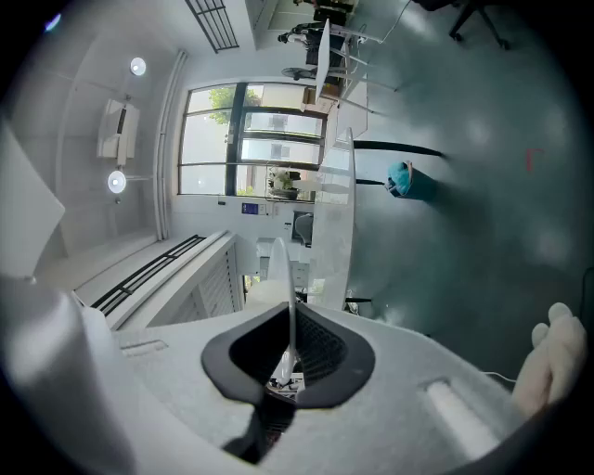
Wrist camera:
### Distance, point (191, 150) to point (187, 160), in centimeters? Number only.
34.0

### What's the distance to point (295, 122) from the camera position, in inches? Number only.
133.1

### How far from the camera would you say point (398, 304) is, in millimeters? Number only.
951

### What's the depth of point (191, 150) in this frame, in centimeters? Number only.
338.6

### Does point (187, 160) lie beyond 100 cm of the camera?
yes

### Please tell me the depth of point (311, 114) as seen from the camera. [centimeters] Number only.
324.7

